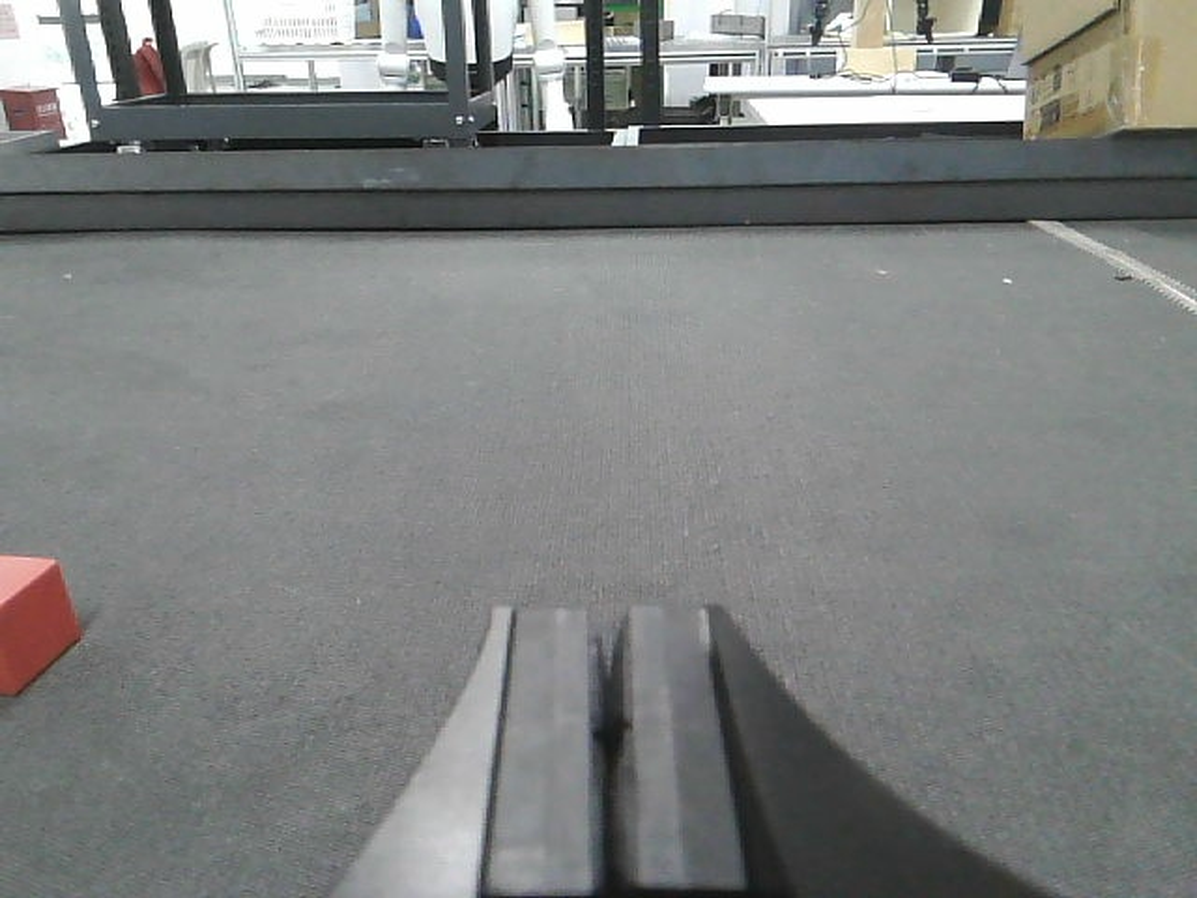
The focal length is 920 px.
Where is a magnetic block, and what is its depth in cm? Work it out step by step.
Location: (40, 625)
Endpoints: (41, 560), (41, 670)
Size in pixels = 670 - 560 = 110 px
True size ≈ 4.0 cm
Distance = focal length × true size / size in pixels = 920 × 4.0 / 110 = 33.5 cm
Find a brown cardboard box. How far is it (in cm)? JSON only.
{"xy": [1124, 73], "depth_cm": 84.8}
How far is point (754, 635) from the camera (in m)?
0.35
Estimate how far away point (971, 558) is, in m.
0.39
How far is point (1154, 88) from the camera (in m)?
0.84
